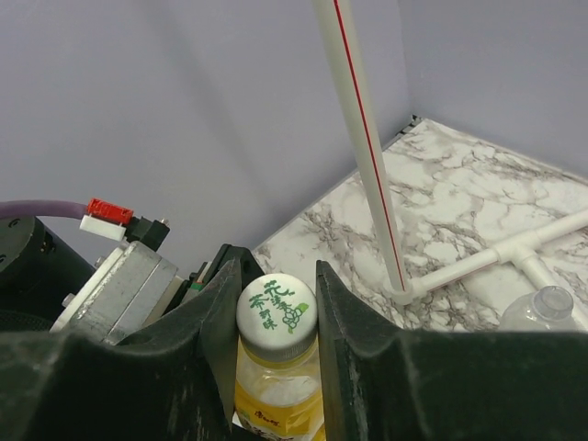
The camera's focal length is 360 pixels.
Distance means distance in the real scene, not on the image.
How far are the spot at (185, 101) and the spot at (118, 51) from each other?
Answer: 4.3 in
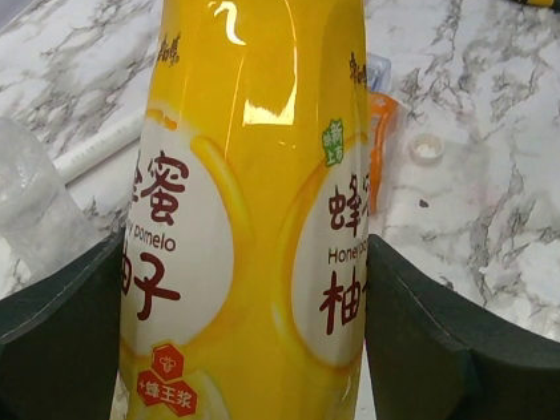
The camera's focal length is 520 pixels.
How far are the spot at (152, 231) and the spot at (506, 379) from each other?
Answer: 3.0 in
